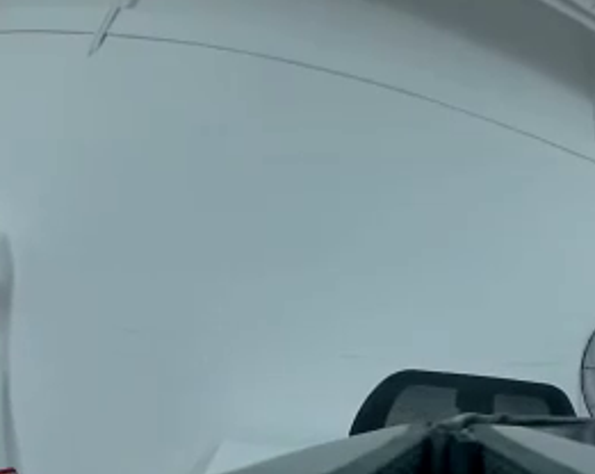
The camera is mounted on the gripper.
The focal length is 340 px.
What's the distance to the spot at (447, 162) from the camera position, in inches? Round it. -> Approximately 53 in.
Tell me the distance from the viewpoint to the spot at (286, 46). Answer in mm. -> Approximately 1458 mm.
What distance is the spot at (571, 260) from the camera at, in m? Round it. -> Approximately 1.24 m.
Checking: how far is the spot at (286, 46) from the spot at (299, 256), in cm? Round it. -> Approximately 90 cm.
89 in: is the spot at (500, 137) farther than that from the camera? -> No.
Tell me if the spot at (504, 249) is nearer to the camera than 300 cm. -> Yes.
